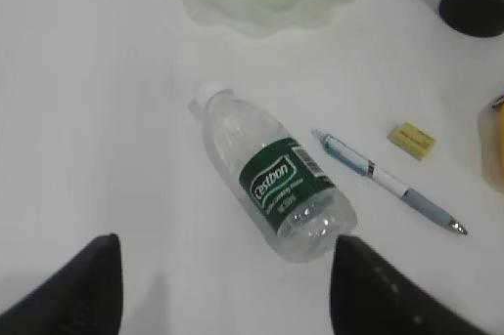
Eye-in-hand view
The straight-line distance between the gripper tips and the bottle near [306, 212] is 23.4 cm.
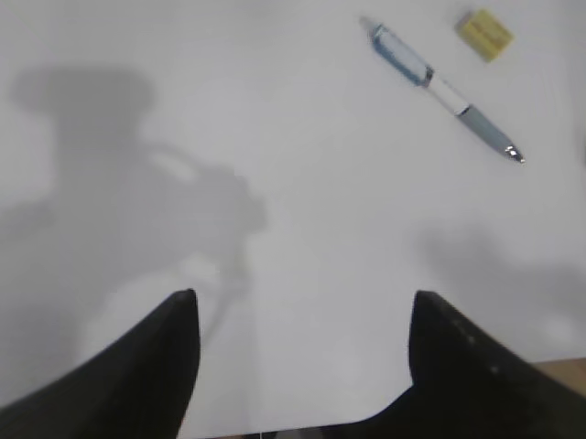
The straight-line distance between the gripper tips and the yellow eraser near [481, 29] is 27.7 cm.
